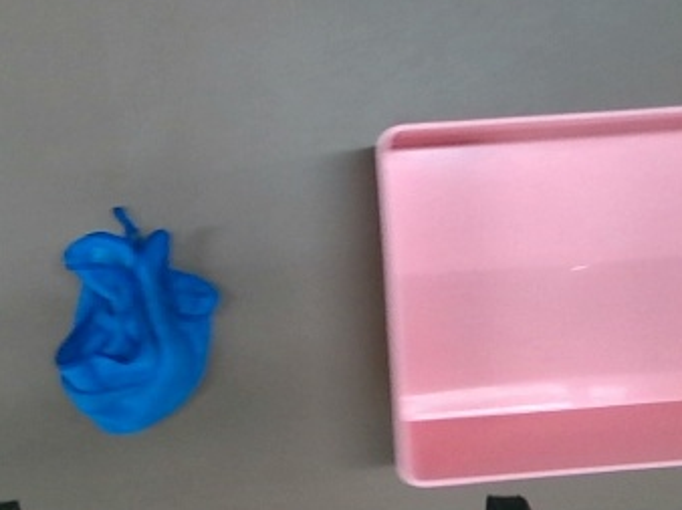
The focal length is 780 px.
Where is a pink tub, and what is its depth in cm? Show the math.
Position in the image: (628, 287)
Edges: (625, 112), (650, 466)
Span in the image = √((650 - 625)² + (466 - 112)²) = 355 px
Physical span ≈ 25.4 cm
Depth = focal length × physical span / span in the image = 780 × 25.4 / 355 = 55.8 cm
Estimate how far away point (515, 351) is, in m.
0.607
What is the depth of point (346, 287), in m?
0.605
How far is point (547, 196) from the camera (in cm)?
59.6
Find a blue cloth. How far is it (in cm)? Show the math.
Position in the image: (134, 351)
Edges: (128, 431), (144, 236)
Span in the image = √((144 - 128)² + (431 - 236)²) = 196 px
Physical span ≈ 15.3 cm
Depth = focal length × physical span / span in the image = 780 × 15.3 / 196 = 60.9 cm
